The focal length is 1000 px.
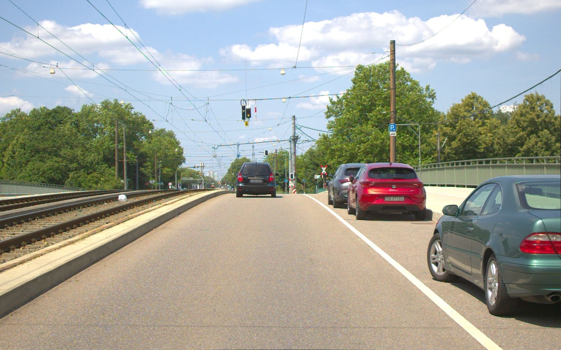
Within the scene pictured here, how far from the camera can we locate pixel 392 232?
68.9 feet

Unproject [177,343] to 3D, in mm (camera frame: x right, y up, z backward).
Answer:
(-849, -1439, -8441)

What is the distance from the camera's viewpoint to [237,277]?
12.8 m

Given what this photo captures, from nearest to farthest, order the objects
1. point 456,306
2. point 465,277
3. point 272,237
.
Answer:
point 456,306 < point 465,277 < point 272,237

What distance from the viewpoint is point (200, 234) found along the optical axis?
20.1 meters

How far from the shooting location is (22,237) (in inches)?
697

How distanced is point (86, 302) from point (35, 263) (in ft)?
7.09

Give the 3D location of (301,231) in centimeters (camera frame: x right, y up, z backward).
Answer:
(50, -126, -2121)

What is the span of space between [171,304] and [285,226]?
12278 mm

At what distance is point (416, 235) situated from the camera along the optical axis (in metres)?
20.2

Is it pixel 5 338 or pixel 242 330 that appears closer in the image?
pixel 5 338

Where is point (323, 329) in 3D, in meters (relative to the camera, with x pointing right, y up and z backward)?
(0.41, -1.42, -9.07)

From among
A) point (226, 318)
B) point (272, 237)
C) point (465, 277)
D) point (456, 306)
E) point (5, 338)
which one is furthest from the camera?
point (272, 237)

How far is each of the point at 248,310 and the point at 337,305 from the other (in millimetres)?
1014

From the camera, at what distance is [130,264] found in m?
14.3

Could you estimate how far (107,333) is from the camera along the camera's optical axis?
8712 millimetres

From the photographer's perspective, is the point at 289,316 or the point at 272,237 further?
the point at 272,237

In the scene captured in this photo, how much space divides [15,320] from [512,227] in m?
4.66

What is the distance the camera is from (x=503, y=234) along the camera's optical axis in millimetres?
9890

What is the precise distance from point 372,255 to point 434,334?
7.03 m

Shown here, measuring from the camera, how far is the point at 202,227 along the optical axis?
72.3 feet

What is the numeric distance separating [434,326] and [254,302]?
2.25 m
